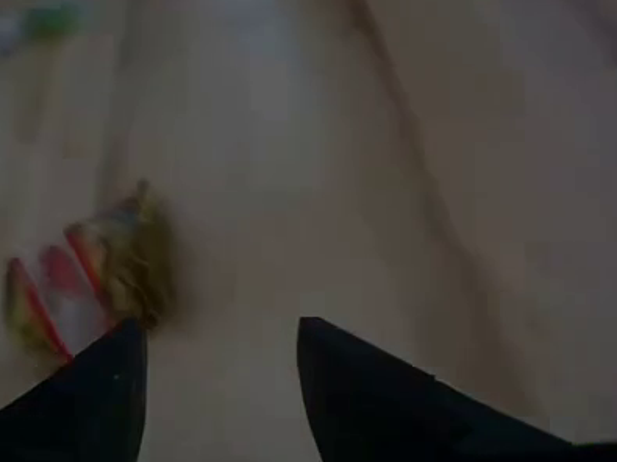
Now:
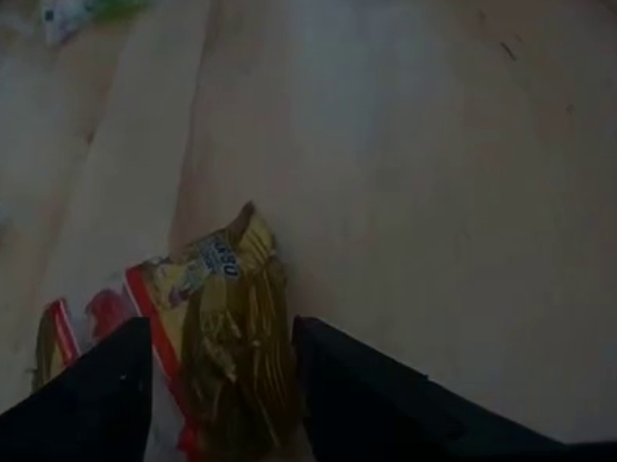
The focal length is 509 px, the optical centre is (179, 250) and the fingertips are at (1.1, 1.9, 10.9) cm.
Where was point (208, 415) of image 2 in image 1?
[120, 307]
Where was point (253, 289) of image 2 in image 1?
[148, 234]
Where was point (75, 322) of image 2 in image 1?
[33, 270]
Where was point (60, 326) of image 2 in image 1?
[22, 276]
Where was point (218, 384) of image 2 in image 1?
[124, 287]
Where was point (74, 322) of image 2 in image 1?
[32, 271]
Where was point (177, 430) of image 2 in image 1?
[100, 319]
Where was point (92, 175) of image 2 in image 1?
[33, 166]
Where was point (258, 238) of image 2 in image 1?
[151, 203]
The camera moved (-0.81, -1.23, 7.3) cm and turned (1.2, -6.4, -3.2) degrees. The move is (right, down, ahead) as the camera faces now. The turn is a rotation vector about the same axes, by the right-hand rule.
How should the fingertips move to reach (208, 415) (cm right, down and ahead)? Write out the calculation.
Same point in image 1: (120, 307)
Lens distortion: small
Without the rotation = (120, 307) rotated by (-1.2, 6.4, 3.2) degrees = (174, 316)
Shift in y = 316 - 415 = -99 px
Pixels from centre = 316 - 250 = 66 px
Depth = (focal length · move down - pixels from centre · move ahead) / shift = (509 · (-1.23) - 66 · 7.3) / (-99) = (-626.07 - 481.8) / (-99) = -1107.87 / (-99) = 11.2 cm
Right of the camera = (x - centre x) · depth / focal length = (208 - 179) · 11.2 / 509 = 0.6 cm
Down from the camera = (y - centre y) · depth / focal length = (415 - 250) · 11.2 / 509 = 3.6 cm
From the fingertips = (right, down, depth) - fingertips = (0.6, 3.6, 11.2) - (1.1, 1.9, 10.9) = (-0.5, 1.7, 0.3) cm
Between the fingers? maybe
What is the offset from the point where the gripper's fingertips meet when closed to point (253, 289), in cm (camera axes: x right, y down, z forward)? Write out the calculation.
Same point in image 1: (148, 234)
Lens distortion: small
Without the rotation = (148, 234) rotated by (-1.2, 6.4, 3.2) degrees = (206, 245)
Shift in x = 206 - 253 = -47 px
Pixels from centre = 206 - 179 = 27 px
Depth = (focal length · move right - pixels from centre · move ahead) / shift = (509 · (-0.81) - 27 · 7.3) / (-47) = (-412.29 - 197.1) / (-47) = -609.39 / (-47) = 13.0 cm
Right of the camera = (x - centre x) · depth / focal length = (253 - 179) · 13.0 / 509 = 1.9 cm
Down from the camera = (y - centre y) · depth / focal length = (289 - 250) · 13.0 / 509 = 1.0 cm
From the fingertips = (right, down, depth) - fingertips = (1.9, 1.0, 13.0) - (1.1, 1.9, 10.9) = (0.8, -0.9, 2.1) cm
Between the fingers? no
